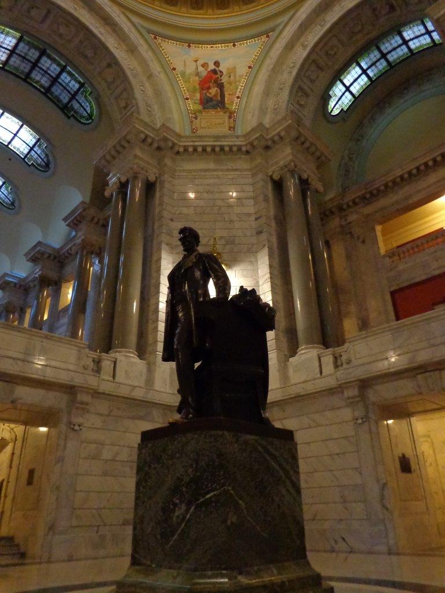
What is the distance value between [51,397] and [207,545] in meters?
6.10

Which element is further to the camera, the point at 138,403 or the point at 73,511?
the point at 138,403

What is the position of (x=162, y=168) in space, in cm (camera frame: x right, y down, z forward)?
(-171, -366, 1300)

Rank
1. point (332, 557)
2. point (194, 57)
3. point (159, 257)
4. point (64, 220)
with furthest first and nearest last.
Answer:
1. point (64, 220)
2. point (194, 57)
3. point (159, 257)
4. point (332, 557)

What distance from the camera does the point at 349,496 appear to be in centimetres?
829

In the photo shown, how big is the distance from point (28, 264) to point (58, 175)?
18.8 feet

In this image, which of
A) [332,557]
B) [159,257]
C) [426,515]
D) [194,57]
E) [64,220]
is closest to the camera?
[332,557]

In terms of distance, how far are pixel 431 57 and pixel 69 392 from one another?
609 inches

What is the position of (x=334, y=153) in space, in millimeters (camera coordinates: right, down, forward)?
(4035, -5140, 16406)

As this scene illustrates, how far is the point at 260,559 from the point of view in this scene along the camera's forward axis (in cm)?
324

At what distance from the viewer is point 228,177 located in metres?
13.0

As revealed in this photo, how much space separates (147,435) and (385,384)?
19.4ft

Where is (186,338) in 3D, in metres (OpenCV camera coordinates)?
(-0.32, 0.38, 4.09)

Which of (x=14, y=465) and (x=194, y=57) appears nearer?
(x=14, y=465)

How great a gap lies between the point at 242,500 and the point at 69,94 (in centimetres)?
1762

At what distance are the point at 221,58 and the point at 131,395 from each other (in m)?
11.6

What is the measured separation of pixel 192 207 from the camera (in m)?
12.5

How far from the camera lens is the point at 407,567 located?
5473 mm

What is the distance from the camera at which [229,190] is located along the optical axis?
12.8m

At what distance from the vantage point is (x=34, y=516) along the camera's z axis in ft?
26.2

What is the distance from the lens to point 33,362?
819cm

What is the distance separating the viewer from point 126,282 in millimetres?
11305
